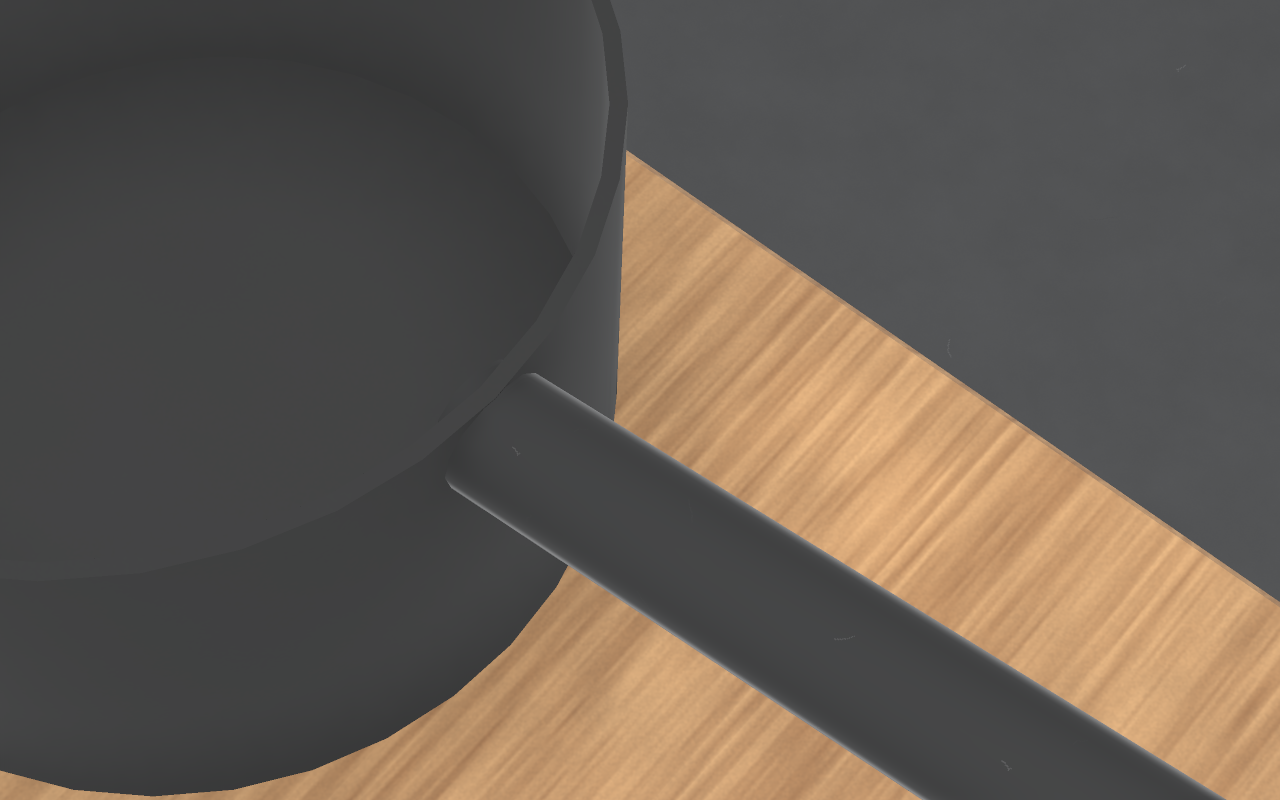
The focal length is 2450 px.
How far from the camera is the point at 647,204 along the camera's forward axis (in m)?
0.50

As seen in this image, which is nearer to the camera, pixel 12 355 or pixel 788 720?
pixel 788 720

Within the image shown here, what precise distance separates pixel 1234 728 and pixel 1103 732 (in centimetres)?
12.9

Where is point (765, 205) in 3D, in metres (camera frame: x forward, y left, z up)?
(1.353, -0.069, 0.107)

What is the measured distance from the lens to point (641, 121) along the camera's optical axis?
1381 millimetres

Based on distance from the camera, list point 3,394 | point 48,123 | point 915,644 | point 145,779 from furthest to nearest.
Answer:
point 48,123 → point 3,394 → point 145,779 → point 915,644

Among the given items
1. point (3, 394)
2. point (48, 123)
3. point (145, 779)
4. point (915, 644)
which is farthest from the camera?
point (48, 123)

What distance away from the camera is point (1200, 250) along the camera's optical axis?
1.34 meters

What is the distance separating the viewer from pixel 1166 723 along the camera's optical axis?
1.458ft

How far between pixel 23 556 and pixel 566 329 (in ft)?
0.44

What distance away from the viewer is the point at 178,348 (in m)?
0.48

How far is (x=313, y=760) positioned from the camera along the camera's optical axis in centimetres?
43.6

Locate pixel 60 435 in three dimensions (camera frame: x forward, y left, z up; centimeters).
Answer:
(46.9, 11.1, -0.7)

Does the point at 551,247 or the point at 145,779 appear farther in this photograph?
the point at 551,247

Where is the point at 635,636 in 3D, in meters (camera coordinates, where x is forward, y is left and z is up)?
(0.453, 0.001, -0.044)

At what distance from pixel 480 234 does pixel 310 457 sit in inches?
2.34

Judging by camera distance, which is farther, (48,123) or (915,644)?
(48,123)

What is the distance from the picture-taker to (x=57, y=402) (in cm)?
47.3

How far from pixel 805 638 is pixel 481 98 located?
7.32 inches

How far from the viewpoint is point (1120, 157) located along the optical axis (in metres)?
1.37

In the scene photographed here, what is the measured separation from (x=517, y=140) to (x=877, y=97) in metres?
0.92

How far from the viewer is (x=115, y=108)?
507mm

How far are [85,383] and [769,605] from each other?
18.6 centimetres
